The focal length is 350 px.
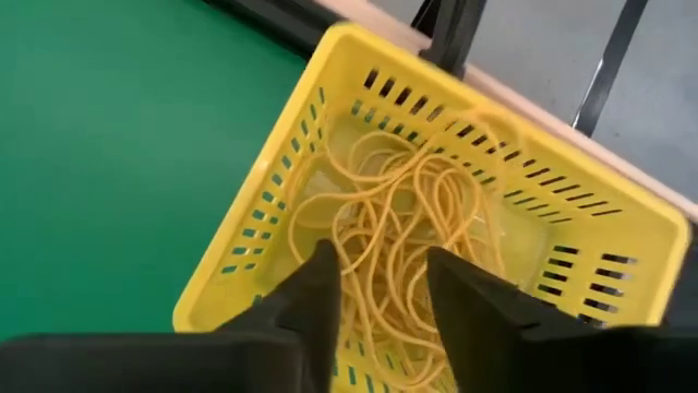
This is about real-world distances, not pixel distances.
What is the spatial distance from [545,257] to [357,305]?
0.099 m

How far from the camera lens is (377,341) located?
0.503ft

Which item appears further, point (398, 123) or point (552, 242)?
point (552, 242)

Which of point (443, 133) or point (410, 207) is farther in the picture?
point (410, 207)

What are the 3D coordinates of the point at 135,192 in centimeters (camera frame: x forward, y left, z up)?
(15.6, 9.7, 0.3)

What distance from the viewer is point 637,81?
2.447 feet

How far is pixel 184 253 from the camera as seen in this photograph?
0.515 ft

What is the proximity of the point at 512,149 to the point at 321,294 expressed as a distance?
0.099m

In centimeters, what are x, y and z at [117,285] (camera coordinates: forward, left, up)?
(15.2, 10.2, -3.8)

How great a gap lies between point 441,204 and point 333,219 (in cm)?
5.1

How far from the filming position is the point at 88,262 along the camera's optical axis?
5.95 inches

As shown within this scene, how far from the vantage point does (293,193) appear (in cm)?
15.1

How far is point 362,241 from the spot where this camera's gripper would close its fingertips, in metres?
0.046

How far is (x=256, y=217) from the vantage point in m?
0.128

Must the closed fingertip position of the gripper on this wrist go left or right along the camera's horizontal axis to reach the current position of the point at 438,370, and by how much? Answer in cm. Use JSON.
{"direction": "right", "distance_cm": 2.4}

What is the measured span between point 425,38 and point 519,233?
0.107 metres

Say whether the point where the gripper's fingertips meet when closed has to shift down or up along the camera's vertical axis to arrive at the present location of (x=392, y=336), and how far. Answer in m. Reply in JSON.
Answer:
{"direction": "down", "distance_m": 0.040}

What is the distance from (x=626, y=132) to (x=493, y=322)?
2.858ft

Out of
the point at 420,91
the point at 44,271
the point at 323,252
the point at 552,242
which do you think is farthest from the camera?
the point at 552,242

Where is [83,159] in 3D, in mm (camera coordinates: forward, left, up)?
(154, 119, 17)

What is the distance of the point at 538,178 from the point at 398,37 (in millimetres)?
92

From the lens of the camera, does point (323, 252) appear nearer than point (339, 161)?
Yes

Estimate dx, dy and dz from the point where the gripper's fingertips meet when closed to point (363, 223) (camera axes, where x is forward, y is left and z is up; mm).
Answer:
(48, 6, 8)

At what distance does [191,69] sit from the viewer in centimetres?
16.4

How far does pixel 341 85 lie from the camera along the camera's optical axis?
0.445ft

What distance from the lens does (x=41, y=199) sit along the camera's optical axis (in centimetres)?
15.0

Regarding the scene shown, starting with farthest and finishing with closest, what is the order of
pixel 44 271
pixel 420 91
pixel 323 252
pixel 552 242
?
pixel 552 242
pixel 44 271
pixel 420 91
pixel 323 252
